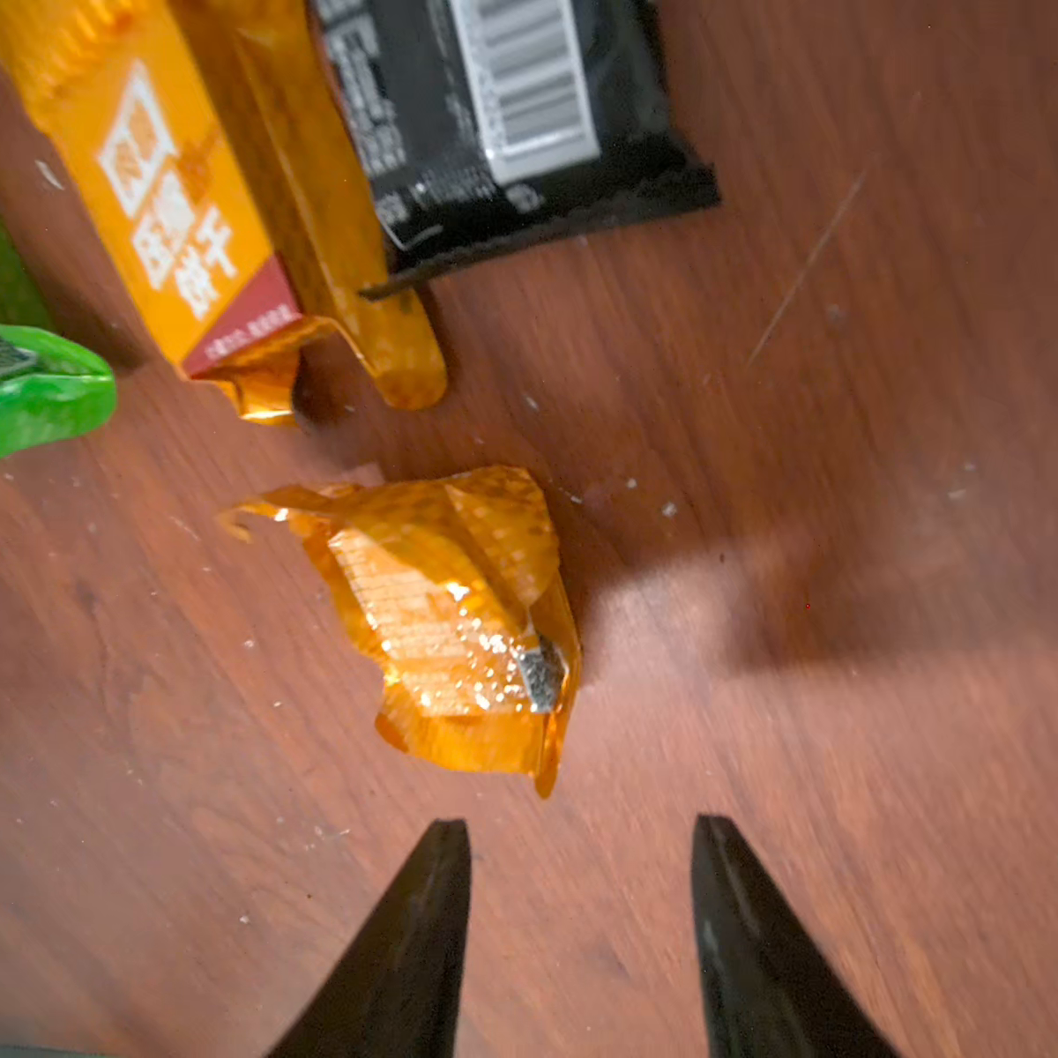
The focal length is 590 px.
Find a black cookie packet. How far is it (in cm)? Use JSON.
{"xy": [521, 145], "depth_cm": 7.0}
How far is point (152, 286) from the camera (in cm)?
9.2
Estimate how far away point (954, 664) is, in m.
0.099
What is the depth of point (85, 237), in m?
0.109
